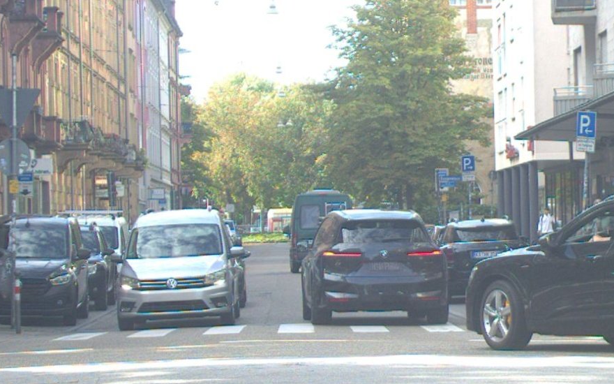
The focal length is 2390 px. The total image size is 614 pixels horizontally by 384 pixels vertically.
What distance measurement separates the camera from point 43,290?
38.3 meters

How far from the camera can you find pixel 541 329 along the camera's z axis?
24594 millimetres

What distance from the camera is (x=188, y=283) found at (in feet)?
117

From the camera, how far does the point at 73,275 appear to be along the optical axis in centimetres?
3876
